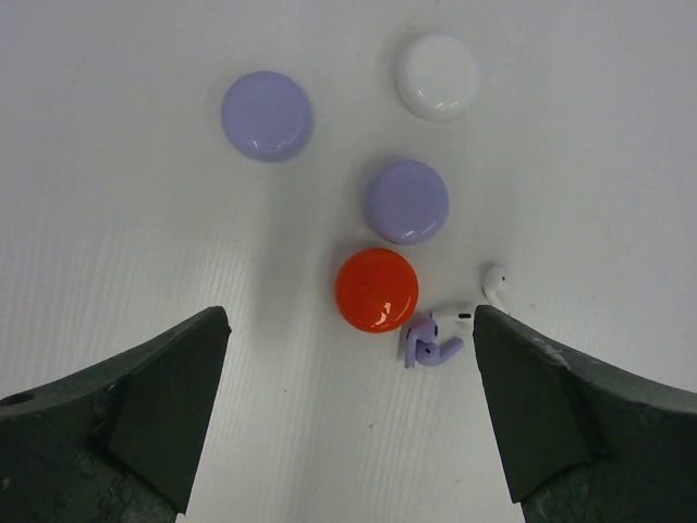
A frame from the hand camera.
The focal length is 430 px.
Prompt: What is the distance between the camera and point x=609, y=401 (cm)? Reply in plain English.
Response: In camera coordinates, point x=609, y=401 has a depth of 7.2 cm.

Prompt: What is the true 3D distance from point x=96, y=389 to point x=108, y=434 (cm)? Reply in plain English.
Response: The segment joining point x=96, y=389 and point x=108, y=434 has a length of 0.9 cm.

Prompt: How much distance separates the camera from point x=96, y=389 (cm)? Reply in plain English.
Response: Looking through the camera, point x=96, y=389 is about 8.0 cm away.

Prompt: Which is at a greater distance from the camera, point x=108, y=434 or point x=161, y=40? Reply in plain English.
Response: Seen from the camera, of point x=108, y=434 and point x=161, y=40 the further one is point x=161, y=40.

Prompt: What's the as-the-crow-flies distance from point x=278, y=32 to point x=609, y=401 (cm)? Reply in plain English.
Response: Point x=278, y=32 and point x=609, y=401 sit about 25.3 cm from each other.

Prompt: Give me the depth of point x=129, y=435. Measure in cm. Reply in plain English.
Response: From the viewpoint of this photo, point x=129, y=435 is 8.4 cm away.

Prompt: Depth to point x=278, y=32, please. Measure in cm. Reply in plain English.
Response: Point x=278, y=32 lies at roughly 24.8 cm from the camera.

